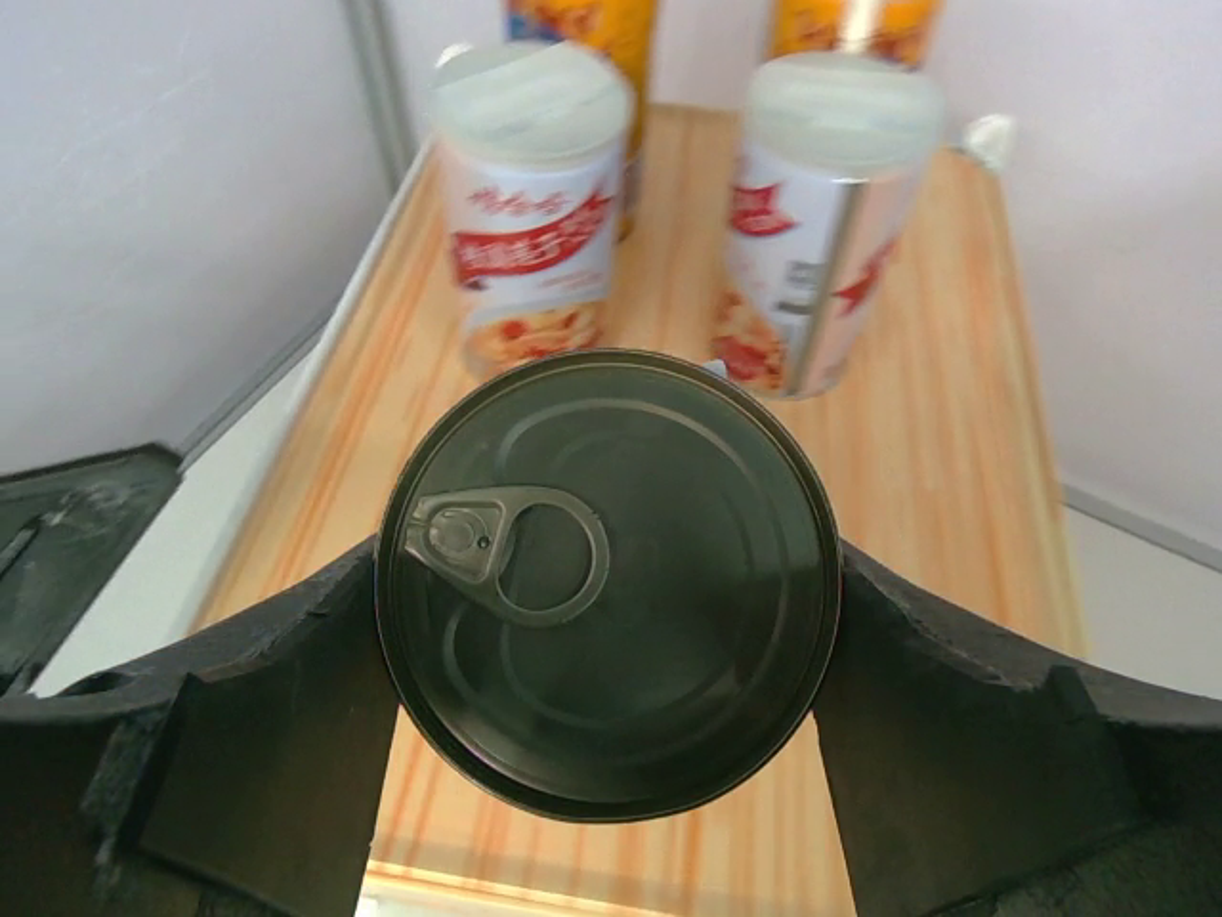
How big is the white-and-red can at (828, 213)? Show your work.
True size: about 13.0 cm
Opposite edges: (797, 397), (855, 56)
Size in the image = sqrt((855 - 797)^2 + (397 - 56)^2) = 346 px
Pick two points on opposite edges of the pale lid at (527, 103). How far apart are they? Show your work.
True size: about 6.4 cm
Opposite edges: (434, 103), (632, 103)
Size in the image = 632 - 434 = 198 px
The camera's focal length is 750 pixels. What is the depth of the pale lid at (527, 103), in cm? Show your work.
Depth = focal length * true size / size in the image = 750 * 6.4 / 198 = 24.2 cm
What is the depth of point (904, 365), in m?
0.332
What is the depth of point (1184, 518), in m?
0.654
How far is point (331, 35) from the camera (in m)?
0.659
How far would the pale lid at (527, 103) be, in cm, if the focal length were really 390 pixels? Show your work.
Depth = focal length * true size / size in the image = 390 * 6.4 / 198 = 12.6 cm
